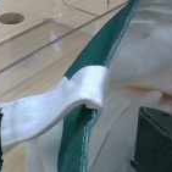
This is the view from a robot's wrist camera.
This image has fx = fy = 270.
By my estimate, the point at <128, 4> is 17 cm from the camera.
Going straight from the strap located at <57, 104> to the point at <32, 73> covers 25 cm.
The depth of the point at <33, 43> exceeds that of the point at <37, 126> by 30 cm.
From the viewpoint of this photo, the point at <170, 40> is 26 cm away.
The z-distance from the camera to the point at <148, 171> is 10 cm.
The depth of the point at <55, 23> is 48 cm.
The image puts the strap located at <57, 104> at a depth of 11 cm.
